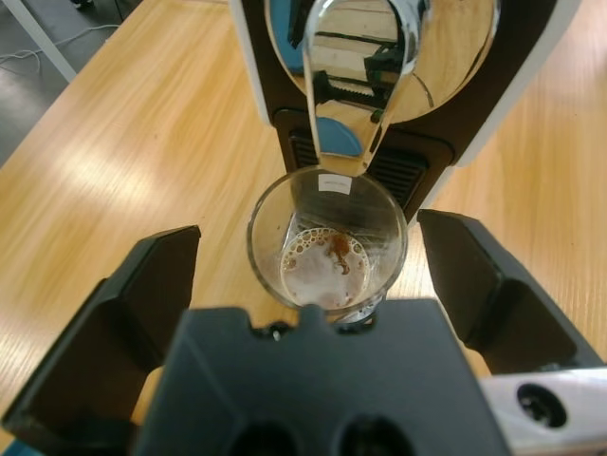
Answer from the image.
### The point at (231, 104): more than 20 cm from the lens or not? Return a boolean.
True

